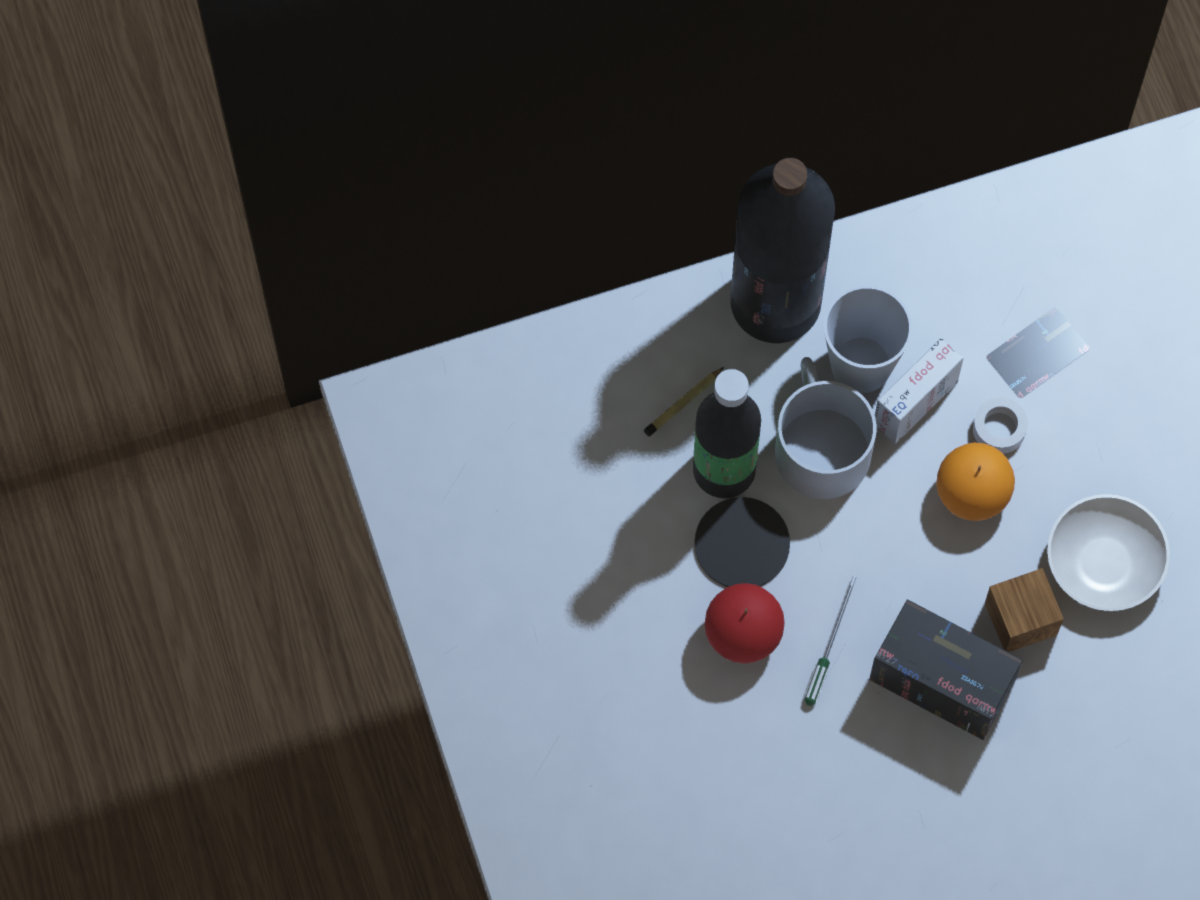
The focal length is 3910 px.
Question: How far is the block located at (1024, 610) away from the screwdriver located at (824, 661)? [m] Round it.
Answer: roughly 0.2 m

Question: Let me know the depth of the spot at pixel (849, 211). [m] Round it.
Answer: 4.5 m, roughly.

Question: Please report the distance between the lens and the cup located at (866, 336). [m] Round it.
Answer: The camera is 3.7 m from the cup located at (866, 336).

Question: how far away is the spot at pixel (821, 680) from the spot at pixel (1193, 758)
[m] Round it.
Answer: Around 0.4 m, point to point.

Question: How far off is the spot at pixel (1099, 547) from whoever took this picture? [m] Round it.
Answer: About 3.7 m.

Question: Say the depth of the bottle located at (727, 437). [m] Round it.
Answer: Close to 3.6 m.

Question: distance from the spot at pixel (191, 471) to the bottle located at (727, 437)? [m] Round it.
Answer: Just about 1.1 m.

